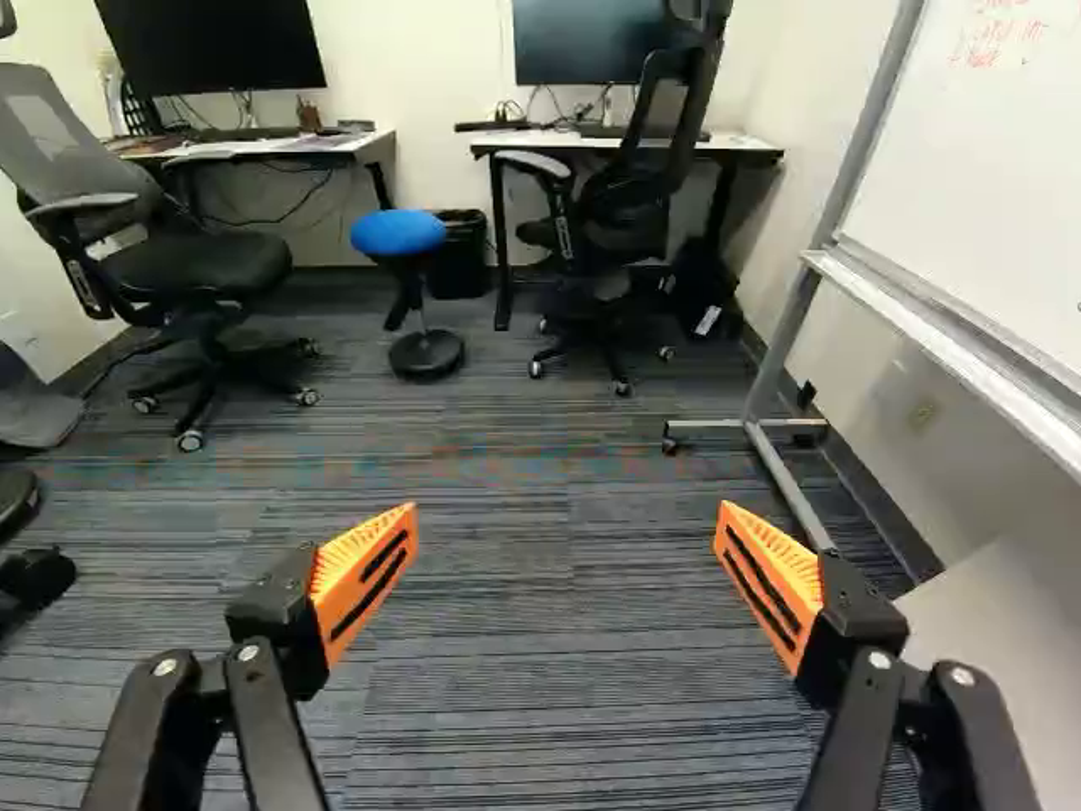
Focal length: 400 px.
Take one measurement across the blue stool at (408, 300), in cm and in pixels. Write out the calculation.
Real size ≈ 61.2 cm
Edge pixels: (394, 211), (421, 379)
Apparent size = √((421 − 394)² + (379 − 211)²) = 170 px
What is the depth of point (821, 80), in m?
1.38
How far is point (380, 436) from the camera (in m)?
1.42
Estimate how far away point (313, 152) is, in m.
1.48
